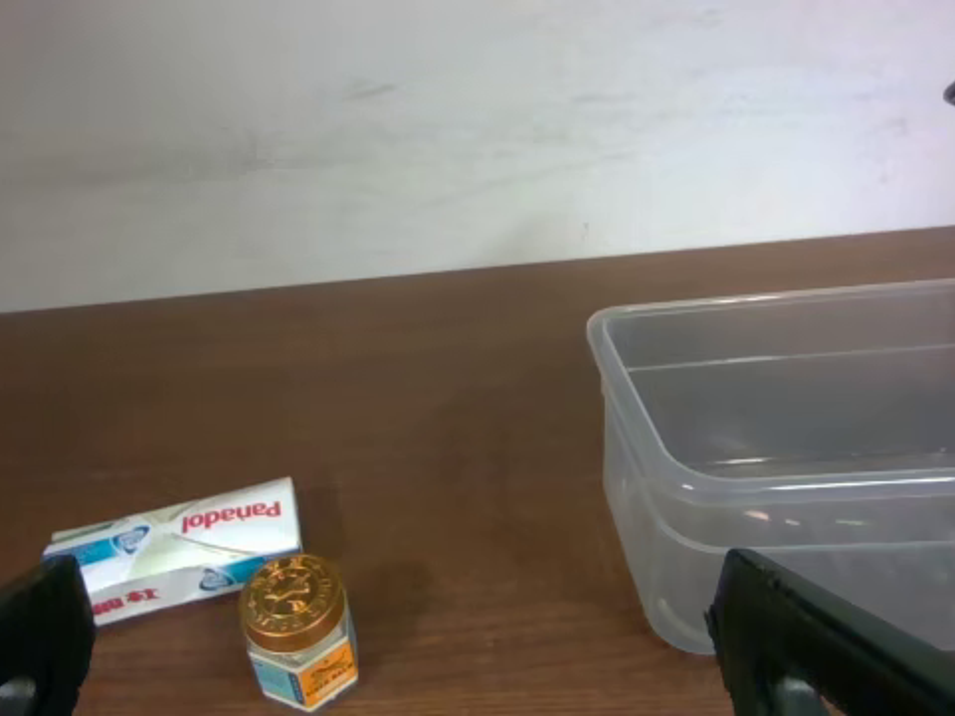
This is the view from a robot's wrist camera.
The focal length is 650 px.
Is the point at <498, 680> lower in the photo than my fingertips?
yes

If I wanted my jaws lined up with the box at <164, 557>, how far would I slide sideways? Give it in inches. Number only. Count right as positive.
-4.4

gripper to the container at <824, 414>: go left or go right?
right

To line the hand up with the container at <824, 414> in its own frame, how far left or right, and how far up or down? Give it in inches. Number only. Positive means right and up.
[8.3, -3.8]

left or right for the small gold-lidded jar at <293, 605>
left

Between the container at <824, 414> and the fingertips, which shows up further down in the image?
the fingertips

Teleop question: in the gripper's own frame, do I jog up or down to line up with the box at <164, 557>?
down

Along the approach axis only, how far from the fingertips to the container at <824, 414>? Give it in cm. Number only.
20.9

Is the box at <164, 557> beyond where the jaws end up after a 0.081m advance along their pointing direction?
yes

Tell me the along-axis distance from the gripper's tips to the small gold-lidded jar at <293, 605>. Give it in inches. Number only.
4.1

